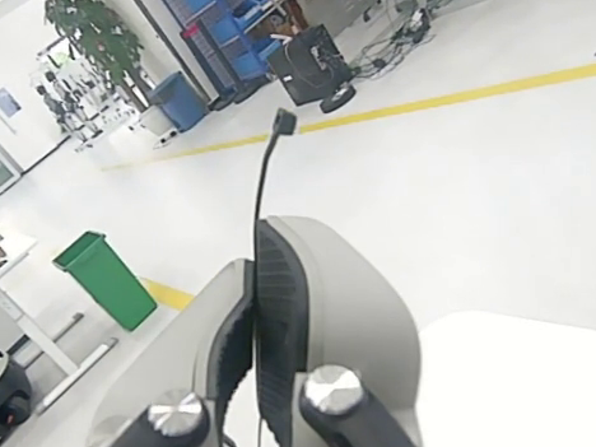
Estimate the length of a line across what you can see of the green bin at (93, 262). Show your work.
Real size ≈ 48.2 cm
Edge pixels: (72, 244), (145, 317)
Size in the image = √((145 - 72)² + (317 - 244)²) = 103 px
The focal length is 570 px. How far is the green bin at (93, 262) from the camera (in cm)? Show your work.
Distance = focal length × real size / size in the image = 570 × 48.2 / 103 = 266.7 cm
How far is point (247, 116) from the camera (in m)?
4.64
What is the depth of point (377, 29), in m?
4.16
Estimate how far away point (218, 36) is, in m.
4.93
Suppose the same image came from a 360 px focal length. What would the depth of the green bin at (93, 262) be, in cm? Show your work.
Distance = focal length × real size / size in the image = 360 × 48.2 / 103 = 168.5 cm
